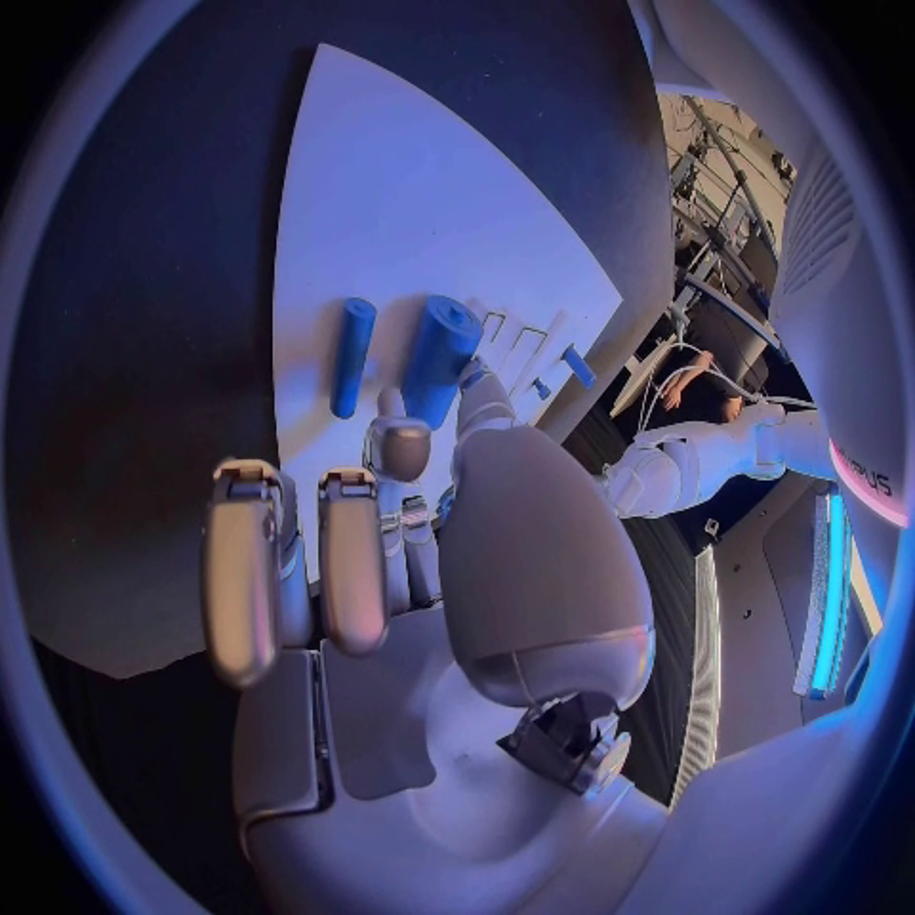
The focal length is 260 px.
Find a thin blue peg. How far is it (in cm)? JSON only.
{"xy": [353, 351], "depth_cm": 10.5}
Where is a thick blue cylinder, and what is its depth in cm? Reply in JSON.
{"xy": [439, 361], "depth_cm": 13.0}
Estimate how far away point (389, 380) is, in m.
0.152
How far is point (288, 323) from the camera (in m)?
0.090
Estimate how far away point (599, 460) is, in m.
1.786
